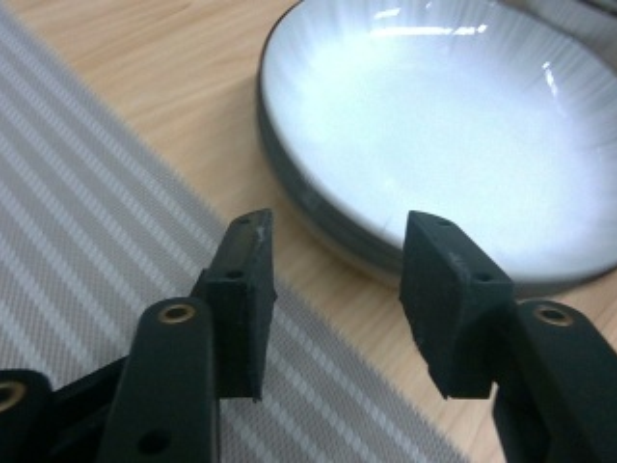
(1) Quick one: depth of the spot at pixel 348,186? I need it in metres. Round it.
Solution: It's roughly 0.19 metres from the lens.
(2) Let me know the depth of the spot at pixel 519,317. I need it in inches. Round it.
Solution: The spot at pixel 519,317 sits about 3 inches away.
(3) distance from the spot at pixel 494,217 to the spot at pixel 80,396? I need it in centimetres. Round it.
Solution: Best guess: 18 centimetres.
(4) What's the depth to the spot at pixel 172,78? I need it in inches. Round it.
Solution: About 9 inches.
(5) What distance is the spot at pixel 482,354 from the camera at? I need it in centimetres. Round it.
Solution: The depth is 8 centimetres.
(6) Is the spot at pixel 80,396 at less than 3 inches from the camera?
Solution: yes
